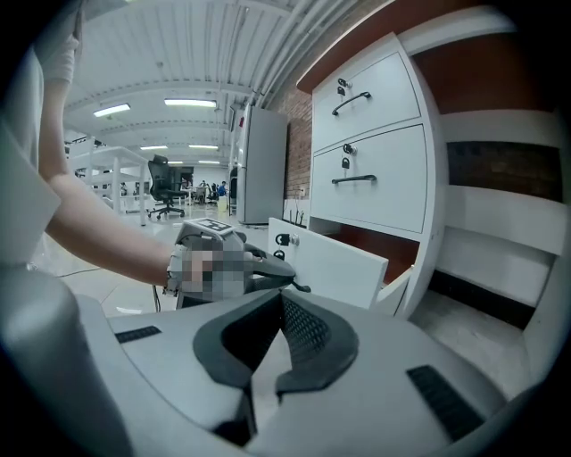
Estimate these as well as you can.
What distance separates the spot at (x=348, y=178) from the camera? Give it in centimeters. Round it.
Approximately 26 centimeters.
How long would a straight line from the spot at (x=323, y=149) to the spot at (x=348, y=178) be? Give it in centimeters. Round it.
Approximately 15 centimeters.
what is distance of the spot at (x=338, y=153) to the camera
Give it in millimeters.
Approximately 297 millimeters.
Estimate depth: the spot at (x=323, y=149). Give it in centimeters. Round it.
Approximately 34 centimeters.
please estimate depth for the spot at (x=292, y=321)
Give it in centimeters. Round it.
Approximately 9 centimeters.
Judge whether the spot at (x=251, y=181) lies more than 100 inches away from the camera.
No.
